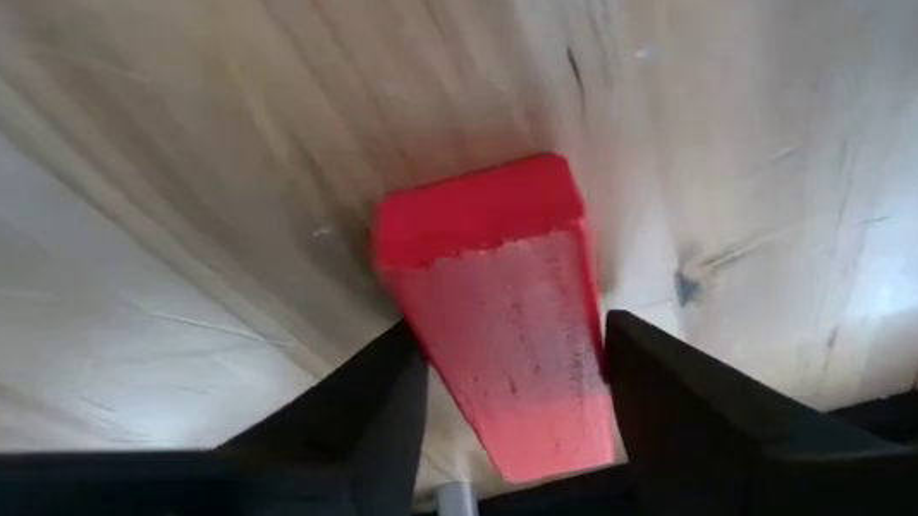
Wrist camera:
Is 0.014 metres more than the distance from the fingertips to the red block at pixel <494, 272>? No.
